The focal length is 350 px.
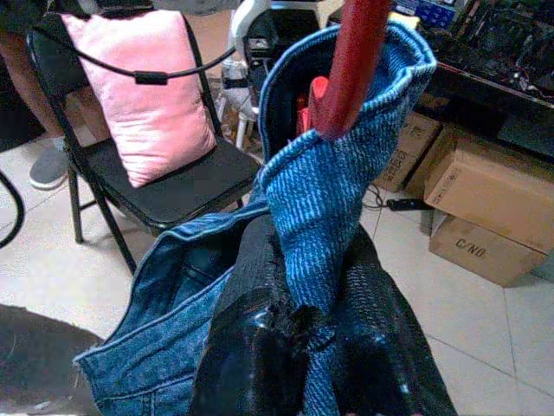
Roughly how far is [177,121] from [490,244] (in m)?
1.115

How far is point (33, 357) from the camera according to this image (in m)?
0.278

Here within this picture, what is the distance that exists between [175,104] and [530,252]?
1225 millimetres

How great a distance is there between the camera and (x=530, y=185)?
110.1 cm

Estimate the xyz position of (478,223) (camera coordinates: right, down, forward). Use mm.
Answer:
(697, 63, 1202)

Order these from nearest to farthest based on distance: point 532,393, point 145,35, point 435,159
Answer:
1. point 145,35
2. point 532,393
3. point 435,159

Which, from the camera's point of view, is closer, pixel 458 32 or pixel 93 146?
pixel 93 146

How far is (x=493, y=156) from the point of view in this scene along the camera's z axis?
118.7cm

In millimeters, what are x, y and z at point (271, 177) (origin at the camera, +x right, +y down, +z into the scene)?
(-1, -5, 63)

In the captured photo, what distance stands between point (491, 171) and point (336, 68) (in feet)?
4.171

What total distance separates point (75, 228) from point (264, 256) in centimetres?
119.4

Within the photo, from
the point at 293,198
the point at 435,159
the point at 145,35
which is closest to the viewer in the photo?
the point at 293,198

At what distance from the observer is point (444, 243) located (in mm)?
1298

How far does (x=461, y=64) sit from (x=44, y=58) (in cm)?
107.7

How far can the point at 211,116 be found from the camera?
41.02 inches

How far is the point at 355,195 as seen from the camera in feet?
0.200

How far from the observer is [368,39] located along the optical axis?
0.172 ft

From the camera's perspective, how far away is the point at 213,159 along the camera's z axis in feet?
3.191

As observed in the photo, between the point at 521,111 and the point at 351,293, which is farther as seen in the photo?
the point at 521,111

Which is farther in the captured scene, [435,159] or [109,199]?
[435,159]

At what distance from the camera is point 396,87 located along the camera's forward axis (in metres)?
0.061

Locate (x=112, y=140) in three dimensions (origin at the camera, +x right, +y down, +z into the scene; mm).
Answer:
(-441, -172, 933)

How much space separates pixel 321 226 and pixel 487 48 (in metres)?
1.339
